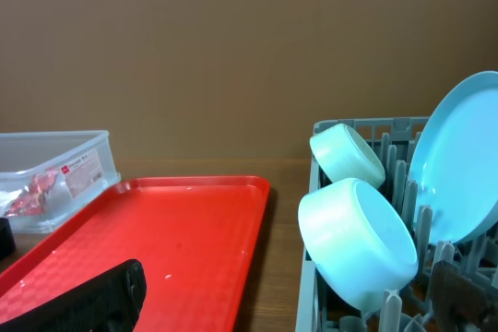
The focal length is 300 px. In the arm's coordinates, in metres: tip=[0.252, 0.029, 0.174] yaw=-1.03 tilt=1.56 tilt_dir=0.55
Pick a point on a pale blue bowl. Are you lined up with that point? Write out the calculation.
Pale blue bowl: at (476, 144)
Spot straight below the gripper: below the picture
Offset right in the picture ≈ 0.195 m
Offset up in the picture ≈ 0.228 m
Picture right, in the arm's axes = (cos(yaw), sin(yaw)) = (cos(-1.03), sin(-1.03)) = (0.515, -0.857)
Picture up, in the arm's axes = (-sin(yaw), cos(yaw)) = (0.857, 0.515)
Move = offset right × picture right + offset up × picture up = 0.195 × (0.515, -0.857) + 0.228 × (0.857, 0.515) = (0.296, -0.050) m
Target = tip + move = (0.252, 0.029) + (0.296, -0.050) = (0.548, -0.021) m
Distance to move = √(0.296² + (-0.050)²) = 0.300 m
Lined up (within 0.02 m)? 0.300 ≥ 0.02, so no
